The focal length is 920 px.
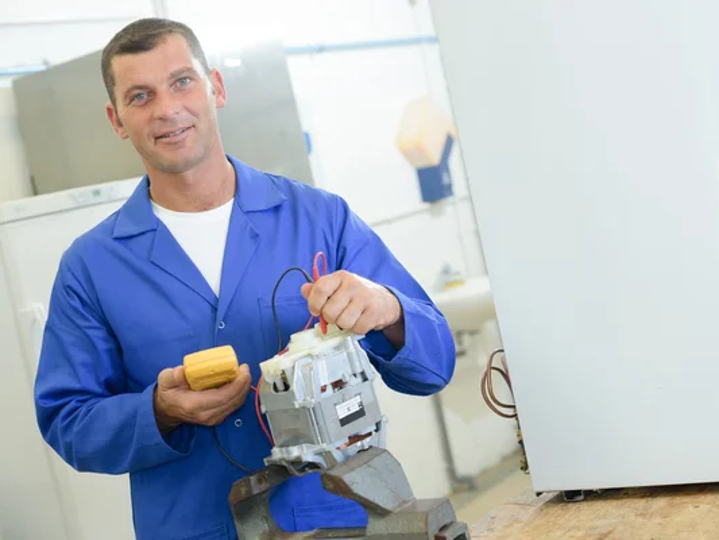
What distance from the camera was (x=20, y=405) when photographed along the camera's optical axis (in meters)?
2.33

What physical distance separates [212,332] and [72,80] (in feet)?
4.60

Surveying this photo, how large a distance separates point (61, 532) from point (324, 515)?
1229mm

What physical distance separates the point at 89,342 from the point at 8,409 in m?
1.12

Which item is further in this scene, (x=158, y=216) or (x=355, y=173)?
(x=355, y=173)

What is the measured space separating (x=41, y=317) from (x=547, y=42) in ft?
4.83

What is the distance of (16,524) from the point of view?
240cm

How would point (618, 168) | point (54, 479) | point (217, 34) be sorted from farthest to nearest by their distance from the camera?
1. point (217, 34)
2. point (54, 479)
3. point (618, 168)

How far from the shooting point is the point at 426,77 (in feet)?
13.9

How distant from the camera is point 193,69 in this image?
144 cm

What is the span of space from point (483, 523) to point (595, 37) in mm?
726

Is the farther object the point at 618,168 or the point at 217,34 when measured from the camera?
the point at 217,34

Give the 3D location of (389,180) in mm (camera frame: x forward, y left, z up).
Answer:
(3976, -128, 386)

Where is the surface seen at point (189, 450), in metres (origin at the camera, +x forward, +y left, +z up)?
(1.34, 0.25, -0.26)

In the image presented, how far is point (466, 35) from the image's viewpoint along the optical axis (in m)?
1.35

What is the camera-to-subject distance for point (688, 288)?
48.8 inches

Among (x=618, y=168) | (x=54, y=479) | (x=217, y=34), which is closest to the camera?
(x=618, y=168)

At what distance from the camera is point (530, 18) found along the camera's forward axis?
130cm

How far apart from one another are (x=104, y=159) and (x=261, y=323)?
132 centimetres

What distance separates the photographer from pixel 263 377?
105cm

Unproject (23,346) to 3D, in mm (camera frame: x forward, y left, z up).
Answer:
(2284, 833, -189)

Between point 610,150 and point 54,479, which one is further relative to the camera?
point 54,479

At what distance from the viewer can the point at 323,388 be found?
3.29 feet
